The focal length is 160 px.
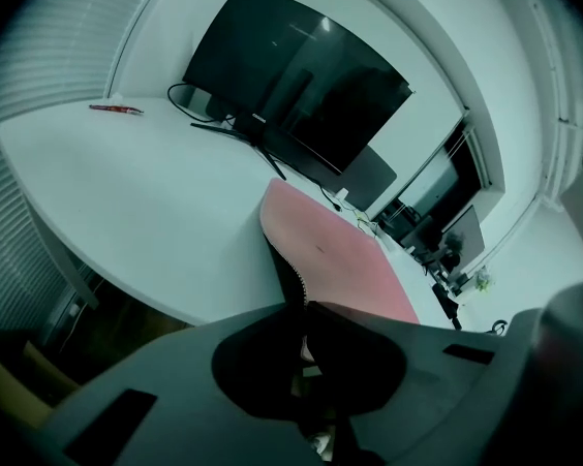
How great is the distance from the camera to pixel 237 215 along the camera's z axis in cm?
23.4

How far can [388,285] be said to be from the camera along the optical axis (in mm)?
348

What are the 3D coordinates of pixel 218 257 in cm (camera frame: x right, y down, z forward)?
(-8.2, 2.8, 16.7)

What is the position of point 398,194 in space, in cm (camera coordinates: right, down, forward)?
(72.7, -26.0, 91.4)

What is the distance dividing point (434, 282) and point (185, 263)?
4.492ft

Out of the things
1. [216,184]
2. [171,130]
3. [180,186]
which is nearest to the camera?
[180,186]

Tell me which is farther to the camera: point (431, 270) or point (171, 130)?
point (431, 270)

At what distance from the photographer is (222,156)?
345 mm

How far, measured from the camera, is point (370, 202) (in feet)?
2.286

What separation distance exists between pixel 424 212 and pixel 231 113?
1643 millimetres

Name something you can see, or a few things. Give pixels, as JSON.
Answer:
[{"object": "black flat monitor", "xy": [292, 76]}]

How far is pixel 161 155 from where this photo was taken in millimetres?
221

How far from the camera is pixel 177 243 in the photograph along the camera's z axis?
0.148 metres

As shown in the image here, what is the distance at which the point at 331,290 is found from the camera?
0.724 ft

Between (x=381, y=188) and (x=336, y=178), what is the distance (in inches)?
9.23

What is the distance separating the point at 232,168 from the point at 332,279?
31.1cm

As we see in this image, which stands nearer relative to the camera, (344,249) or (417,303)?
(344,249)

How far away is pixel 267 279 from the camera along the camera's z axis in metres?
0.184
